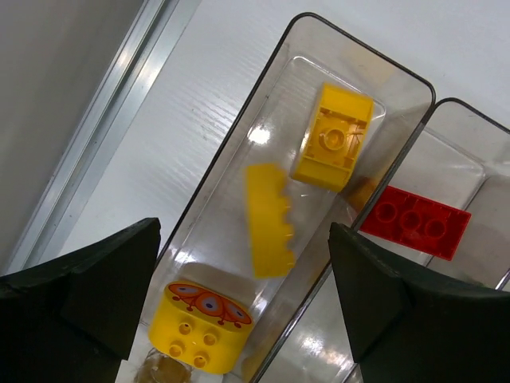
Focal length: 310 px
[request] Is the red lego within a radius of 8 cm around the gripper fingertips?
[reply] no
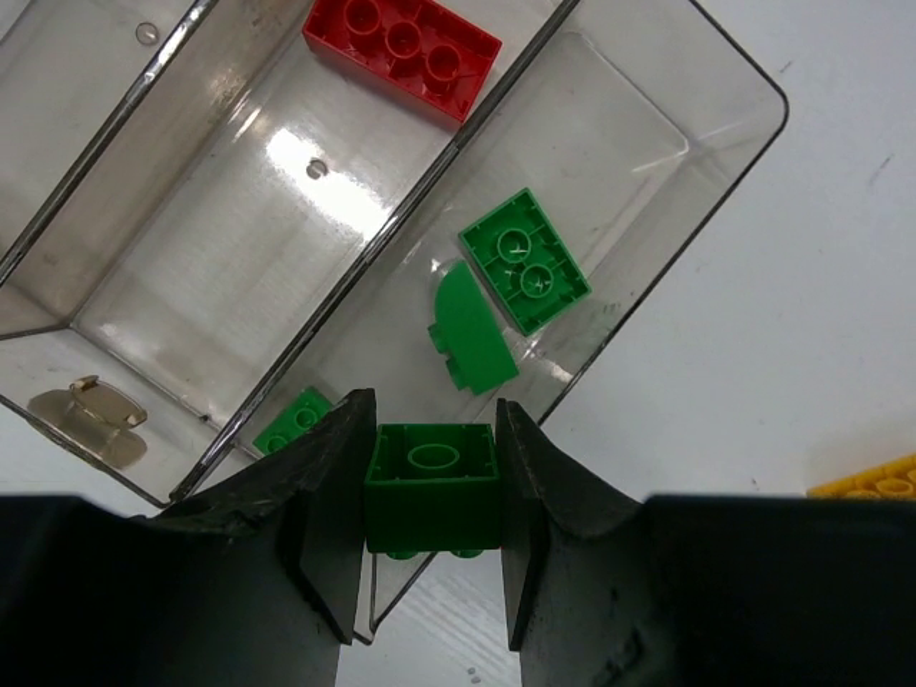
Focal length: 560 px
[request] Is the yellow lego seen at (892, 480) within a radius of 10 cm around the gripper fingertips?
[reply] no
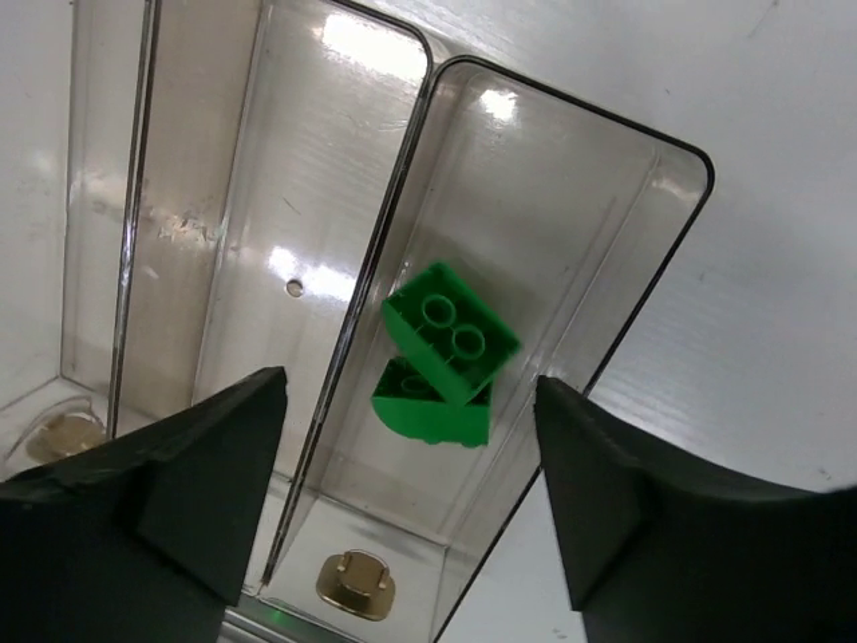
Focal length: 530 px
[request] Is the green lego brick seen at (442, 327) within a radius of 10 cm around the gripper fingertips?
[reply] yes
